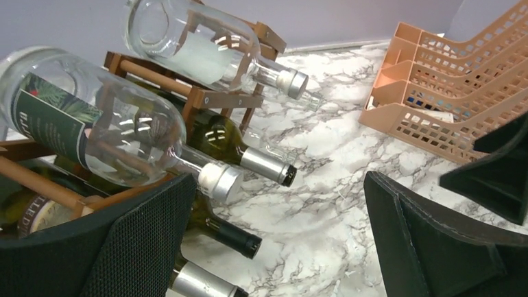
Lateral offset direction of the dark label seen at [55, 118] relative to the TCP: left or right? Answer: Left, judging by the image.
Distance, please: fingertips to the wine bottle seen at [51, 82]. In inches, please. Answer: Something like 9.6 inches.
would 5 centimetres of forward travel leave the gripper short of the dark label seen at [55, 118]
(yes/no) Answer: yes
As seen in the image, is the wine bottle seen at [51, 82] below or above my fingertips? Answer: The wine bottle seen at [51, 82] appears above the fingertips in the image.
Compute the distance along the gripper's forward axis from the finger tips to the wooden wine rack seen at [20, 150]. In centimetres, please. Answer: I'd say 9.4 centimetres.
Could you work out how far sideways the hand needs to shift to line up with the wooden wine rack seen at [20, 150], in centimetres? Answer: Should be 25.2 centimetres left.
